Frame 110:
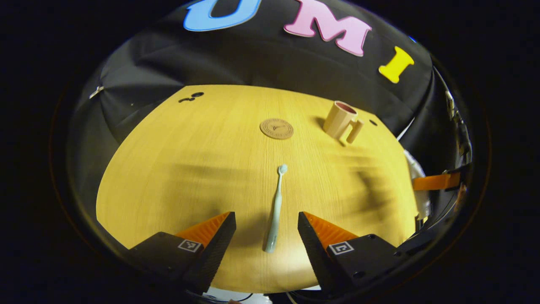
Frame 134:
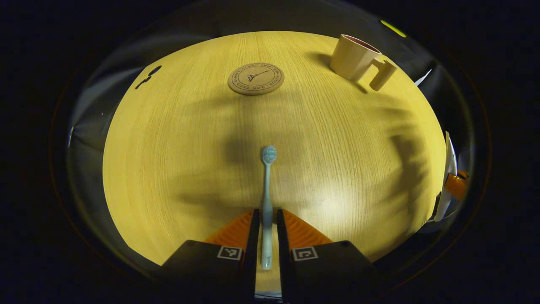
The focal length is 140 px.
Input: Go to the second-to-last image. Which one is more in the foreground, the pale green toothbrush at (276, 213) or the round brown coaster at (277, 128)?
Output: The pale green toothbrush
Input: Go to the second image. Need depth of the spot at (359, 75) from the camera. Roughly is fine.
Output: Roughly 164 mm
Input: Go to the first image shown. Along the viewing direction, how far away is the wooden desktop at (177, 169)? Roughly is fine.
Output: Roughly 209 mm
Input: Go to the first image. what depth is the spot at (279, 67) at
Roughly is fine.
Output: Roughly 448 mm
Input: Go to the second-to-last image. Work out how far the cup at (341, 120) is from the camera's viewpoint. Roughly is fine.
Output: Roughly 323 mm
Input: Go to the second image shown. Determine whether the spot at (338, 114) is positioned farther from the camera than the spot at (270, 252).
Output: Yep
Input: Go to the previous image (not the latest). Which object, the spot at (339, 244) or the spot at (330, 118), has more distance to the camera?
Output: The spot at (330, 118)
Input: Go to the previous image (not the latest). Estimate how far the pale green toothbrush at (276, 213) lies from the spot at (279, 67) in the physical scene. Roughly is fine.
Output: Roughly 573 mm
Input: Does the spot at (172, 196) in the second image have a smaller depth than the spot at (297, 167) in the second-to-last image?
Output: Yep
